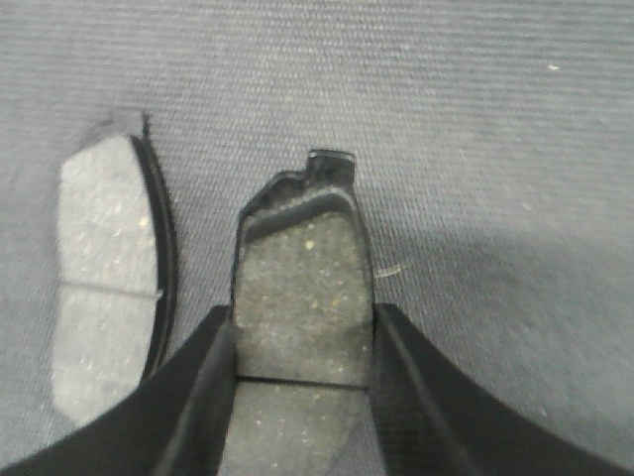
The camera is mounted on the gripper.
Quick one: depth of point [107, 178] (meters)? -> 0.155 m.
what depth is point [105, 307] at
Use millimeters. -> Close to 159 mm.
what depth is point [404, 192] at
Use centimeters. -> Point [404, 192] sits about 15.6 cm away.
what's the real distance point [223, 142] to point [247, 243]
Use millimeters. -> It comes to 59 mm.
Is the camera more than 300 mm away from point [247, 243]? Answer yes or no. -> no
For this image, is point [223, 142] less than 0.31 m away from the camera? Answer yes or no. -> yes
